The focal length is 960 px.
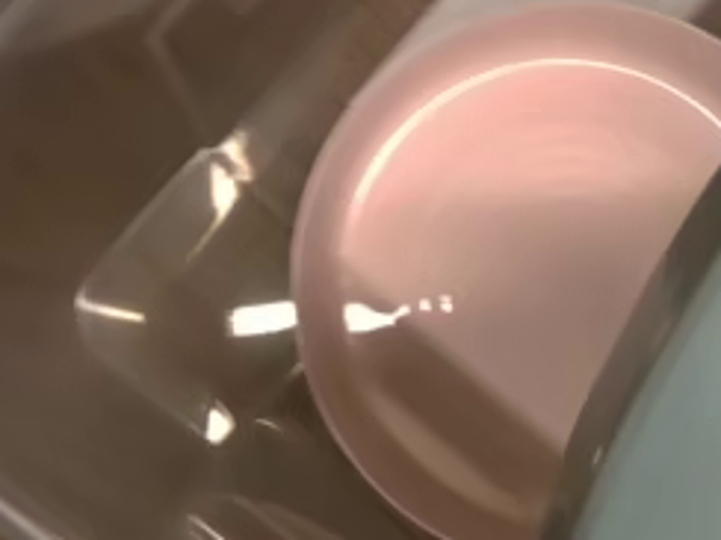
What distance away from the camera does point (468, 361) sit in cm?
31.4

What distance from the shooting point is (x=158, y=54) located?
13.48 inches

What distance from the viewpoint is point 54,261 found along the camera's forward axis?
33.6 centimetres

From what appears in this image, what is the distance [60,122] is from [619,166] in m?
0.186

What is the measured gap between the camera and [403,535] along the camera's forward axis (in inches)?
12.83

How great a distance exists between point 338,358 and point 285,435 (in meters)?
0.038

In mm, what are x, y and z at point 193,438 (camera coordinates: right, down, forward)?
(-55, 57, 330)

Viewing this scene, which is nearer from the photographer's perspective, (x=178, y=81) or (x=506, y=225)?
(x=506, y=225)

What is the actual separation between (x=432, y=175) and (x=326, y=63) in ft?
0.188

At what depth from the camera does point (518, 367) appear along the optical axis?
313mm

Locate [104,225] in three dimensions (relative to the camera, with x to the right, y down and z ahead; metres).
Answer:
(-0.083, -0.014, 0.337)

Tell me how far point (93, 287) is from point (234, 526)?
0.303 ft

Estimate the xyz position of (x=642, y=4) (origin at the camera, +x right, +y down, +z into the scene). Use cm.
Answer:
(10.1, -9.5, 34.1)

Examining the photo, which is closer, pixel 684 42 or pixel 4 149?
pixel 684 42

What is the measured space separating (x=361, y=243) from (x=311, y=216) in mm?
18

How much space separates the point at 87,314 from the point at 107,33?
94 millimetres

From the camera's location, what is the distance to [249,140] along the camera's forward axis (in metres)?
0.340

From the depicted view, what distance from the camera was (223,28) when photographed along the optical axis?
34.3 cm

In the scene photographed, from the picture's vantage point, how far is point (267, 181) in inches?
13.31

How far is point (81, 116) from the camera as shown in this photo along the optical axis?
0.340 meters
